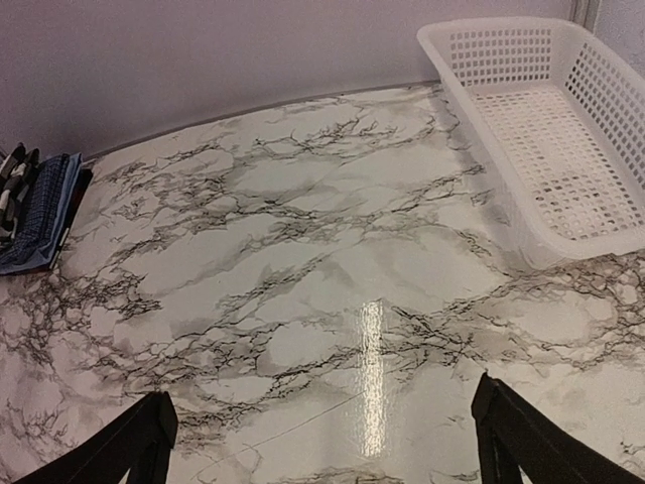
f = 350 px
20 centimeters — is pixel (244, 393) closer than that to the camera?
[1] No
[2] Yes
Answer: 1
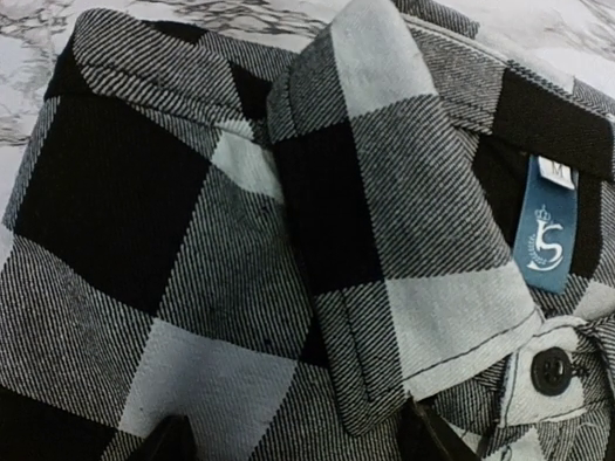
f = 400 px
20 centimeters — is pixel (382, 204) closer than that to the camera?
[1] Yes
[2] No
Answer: 1
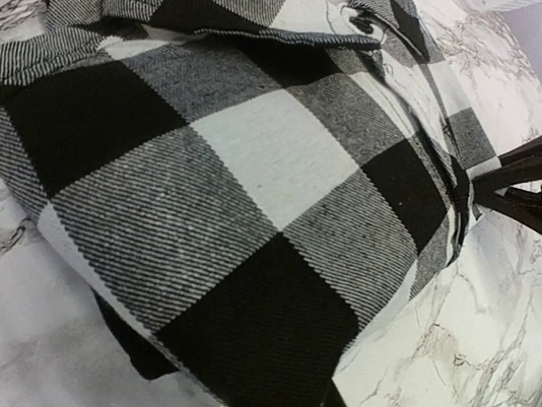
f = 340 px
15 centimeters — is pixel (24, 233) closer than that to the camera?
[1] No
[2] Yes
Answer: 2
